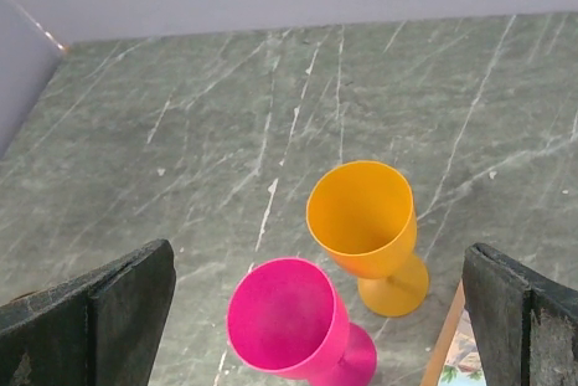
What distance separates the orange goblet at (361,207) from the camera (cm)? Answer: 43.0 cm
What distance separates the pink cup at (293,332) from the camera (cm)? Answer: 41.7 cm
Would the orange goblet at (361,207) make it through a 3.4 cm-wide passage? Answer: No
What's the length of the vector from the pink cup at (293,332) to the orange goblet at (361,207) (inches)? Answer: 4.8 in
